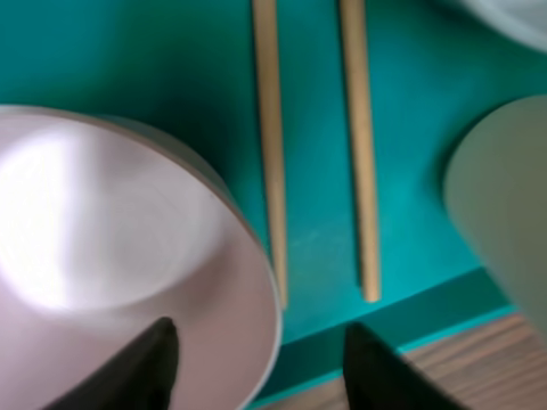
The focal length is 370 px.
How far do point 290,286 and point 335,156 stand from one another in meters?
0.060

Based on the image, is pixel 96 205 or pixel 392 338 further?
pixel 392 338

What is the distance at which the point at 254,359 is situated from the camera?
0.387 ft

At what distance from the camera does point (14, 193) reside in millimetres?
124

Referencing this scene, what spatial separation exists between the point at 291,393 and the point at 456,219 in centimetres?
10.6

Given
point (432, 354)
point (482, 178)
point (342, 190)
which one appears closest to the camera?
point (482, 178)

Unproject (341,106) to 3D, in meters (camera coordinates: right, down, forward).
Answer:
(0.023, -0.034, 0.128)

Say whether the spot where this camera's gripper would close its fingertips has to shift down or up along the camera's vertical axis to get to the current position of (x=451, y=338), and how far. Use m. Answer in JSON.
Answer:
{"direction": "down", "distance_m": 0.033}

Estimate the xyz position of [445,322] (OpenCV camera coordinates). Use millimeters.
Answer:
(72, 50, 157)

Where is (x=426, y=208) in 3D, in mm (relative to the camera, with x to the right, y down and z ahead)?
(60, 2, 147)

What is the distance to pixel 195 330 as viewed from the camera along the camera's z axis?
14.2 cm

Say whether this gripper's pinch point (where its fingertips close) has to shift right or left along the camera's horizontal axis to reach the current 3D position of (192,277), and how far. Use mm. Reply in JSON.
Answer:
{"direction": "left", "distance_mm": 29}

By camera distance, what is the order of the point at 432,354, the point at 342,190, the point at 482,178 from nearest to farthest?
the point at 482,178 < the point at 342,190 < the point at 432,354

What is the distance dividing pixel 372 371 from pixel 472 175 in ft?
0.258

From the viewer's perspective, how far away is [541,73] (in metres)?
0.128

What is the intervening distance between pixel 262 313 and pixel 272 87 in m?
0.073

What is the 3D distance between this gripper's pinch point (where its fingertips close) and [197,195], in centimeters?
5.9

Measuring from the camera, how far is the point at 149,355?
0.234 feet

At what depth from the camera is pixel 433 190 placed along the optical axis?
144 millimetres

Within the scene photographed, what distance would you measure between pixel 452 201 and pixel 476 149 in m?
0.020

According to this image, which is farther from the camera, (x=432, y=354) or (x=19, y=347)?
(x=432, y=354)

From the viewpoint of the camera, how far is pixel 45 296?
14.4 centimetres

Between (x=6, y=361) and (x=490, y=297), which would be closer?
(x=6, y=361)

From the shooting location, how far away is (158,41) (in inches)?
4.55

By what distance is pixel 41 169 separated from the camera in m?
0.123

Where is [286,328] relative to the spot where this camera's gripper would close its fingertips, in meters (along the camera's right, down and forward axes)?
(0.010, 0.023, 0.075)

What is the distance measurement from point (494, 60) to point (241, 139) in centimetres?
8.9
